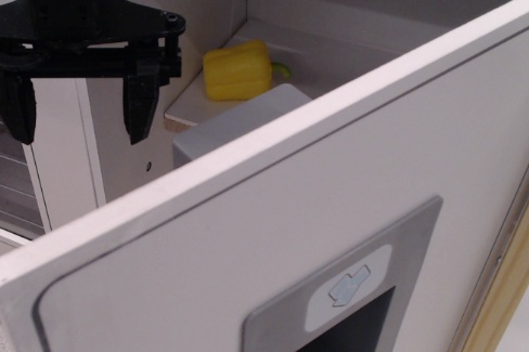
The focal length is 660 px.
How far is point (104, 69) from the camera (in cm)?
30.8
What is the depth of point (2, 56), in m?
0.298
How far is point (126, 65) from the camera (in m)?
0.306
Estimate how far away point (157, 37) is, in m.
0.291
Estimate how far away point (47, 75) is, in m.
0.310
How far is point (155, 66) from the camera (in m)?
0.299
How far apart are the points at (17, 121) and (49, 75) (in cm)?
3.0
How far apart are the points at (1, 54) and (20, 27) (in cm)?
1.7
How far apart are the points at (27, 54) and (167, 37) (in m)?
0.067
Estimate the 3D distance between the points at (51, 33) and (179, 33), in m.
0.056
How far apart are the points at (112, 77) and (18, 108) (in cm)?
4.7
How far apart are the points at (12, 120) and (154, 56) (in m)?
0.077
